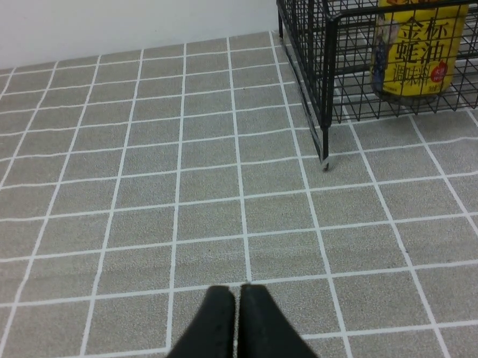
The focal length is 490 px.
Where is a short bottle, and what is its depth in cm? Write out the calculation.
Location: (418, 54)
Endpoints: (374, 47), (456, 56)
Apparent size = √((456 − 374)² + (56 − 47)²) = 82 px
Physical size ≈ 6.2 cm
Distance from the camera = focal length × physical size ÷ apparent size = 490 × 6.2 ÷ 82 = 37.0 cm
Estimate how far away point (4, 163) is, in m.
0.413
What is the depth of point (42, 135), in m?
0.441
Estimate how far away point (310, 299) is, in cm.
28.2
